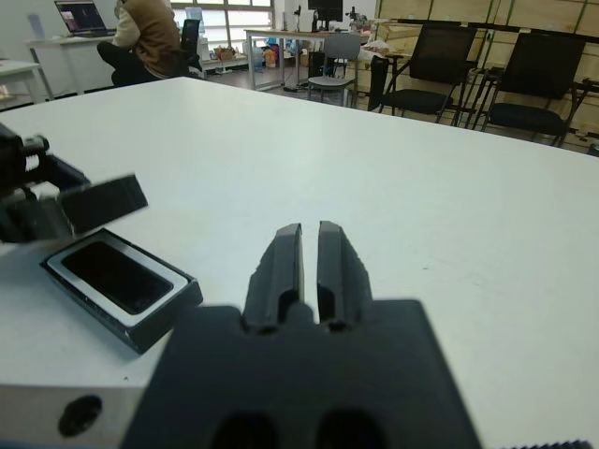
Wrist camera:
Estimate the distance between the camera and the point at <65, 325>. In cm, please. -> 17.5 centimeters
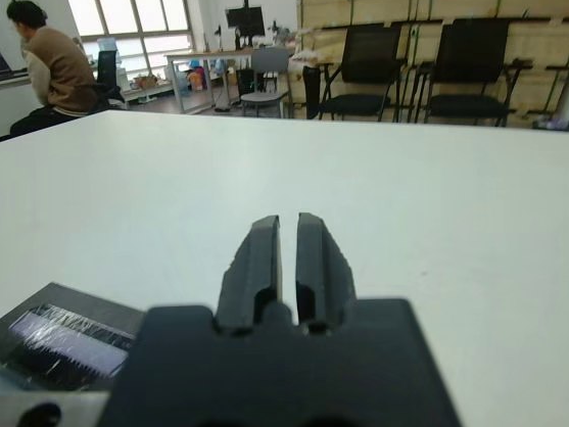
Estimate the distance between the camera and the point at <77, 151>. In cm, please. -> 55.3 centimeters
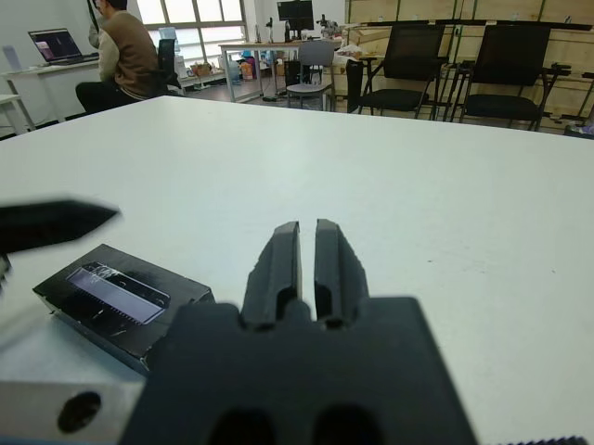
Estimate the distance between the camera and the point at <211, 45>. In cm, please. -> 398.5 centimeters
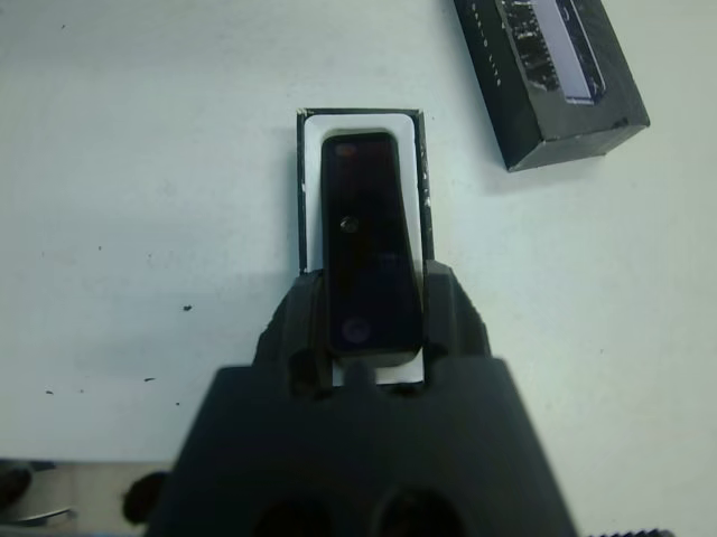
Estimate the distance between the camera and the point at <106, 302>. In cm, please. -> 12.8 centimeters
